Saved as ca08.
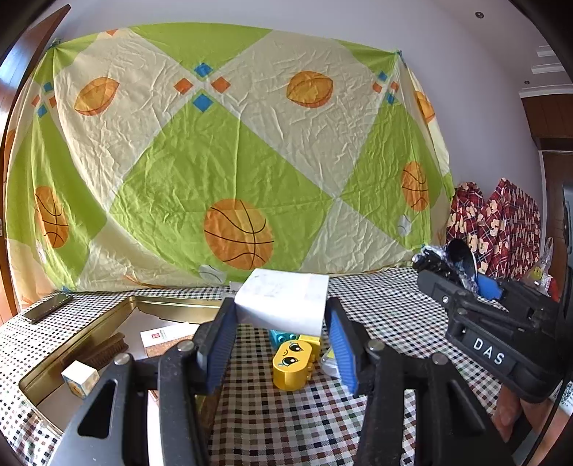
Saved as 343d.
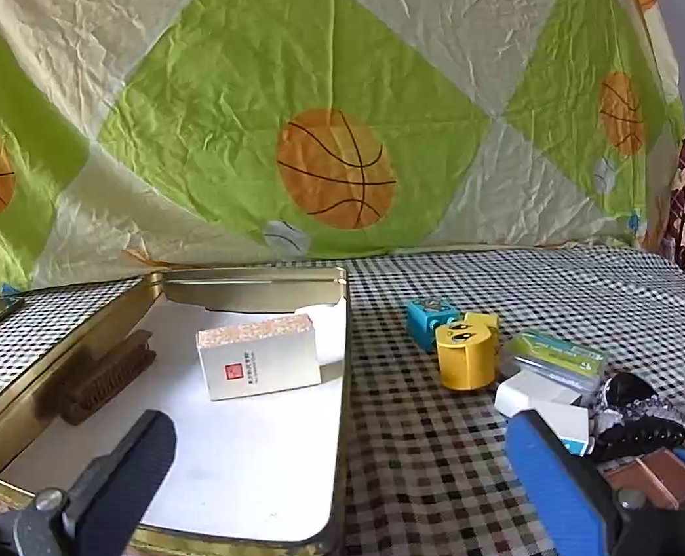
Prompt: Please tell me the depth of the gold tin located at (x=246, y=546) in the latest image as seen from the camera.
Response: 0.10 meters

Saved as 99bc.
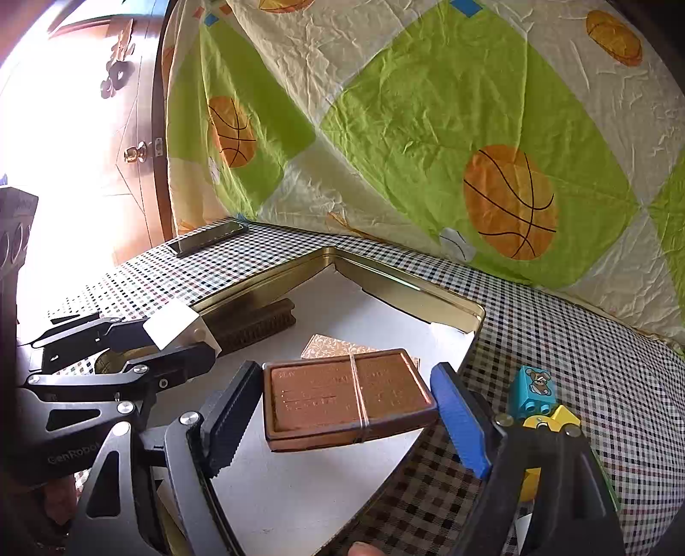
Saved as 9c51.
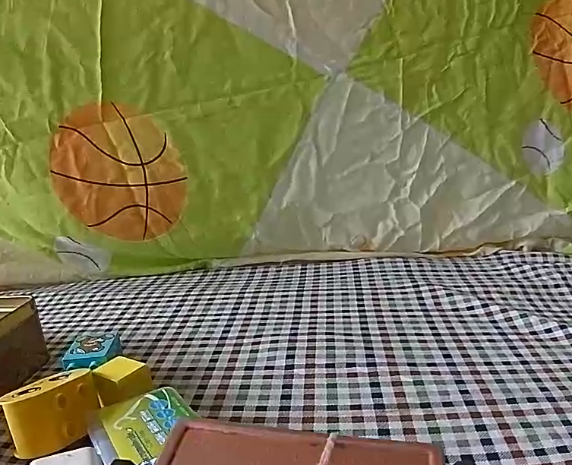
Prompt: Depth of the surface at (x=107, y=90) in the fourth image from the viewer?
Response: 0.46 meters

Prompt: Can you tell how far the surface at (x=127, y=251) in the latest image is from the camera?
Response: 0.52 meters

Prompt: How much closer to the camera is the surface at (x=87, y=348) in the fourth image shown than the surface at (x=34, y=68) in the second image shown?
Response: 0.08 meters

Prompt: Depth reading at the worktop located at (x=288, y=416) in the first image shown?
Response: 0.16 meters

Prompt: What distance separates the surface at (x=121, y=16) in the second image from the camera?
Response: 0.37 meters

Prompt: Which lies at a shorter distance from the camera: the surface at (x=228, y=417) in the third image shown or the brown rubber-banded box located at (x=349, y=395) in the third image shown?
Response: the surface at (x=228, y=417) in the third image shown

